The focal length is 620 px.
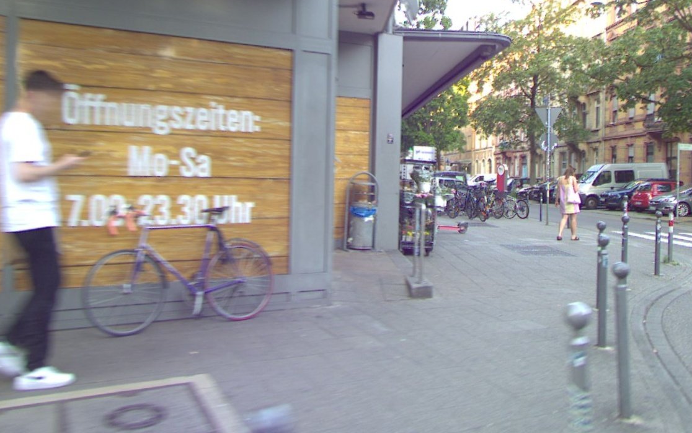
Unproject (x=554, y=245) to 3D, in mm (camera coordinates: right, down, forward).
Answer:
(4131, 538, 12239)

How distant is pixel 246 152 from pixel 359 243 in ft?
12.7

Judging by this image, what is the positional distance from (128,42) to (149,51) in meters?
0.19

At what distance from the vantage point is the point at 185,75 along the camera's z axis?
18.2ft

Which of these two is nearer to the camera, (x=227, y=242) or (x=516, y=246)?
(x=227, y=242)

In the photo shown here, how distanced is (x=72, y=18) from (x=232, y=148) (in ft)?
5.61

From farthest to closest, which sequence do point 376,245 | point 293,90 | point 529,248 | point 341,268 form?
1. point 529,248
2. point 376,245
3. point 341,268
4. point 293,90

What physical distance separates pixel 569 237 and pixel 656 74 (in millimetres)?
14264

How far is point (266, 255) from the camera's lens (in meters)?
5.83

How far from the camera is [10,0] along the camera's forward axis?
485cm

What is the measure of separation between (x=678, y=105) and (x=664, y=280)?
69.5 ft

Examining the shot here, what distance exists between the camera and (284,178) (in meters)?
6.06

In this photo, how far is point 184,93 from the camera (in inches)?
219

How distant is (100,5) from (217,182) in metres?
1.77

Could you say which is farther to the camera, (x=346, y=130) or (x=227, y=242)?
(x=346, y=130)

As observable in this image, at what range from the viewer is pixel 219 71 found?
18.6ft

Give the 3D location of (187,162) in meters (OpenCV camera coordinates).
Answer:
(-1.44, -0.47, 5.61)

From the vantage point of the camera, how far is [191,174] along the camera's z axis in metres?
5.62

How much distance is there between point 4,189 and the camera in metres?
3.76

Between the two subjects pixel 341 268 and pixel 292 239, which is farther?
pixel 341 268

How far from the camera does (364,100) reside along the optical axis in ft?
31.9

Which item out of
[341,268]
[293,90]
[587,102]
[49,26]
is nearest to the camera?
[49,26]

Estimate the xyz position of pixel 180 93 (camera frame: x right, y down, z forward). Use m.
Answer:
(-1.50, -1.07, 5.54)
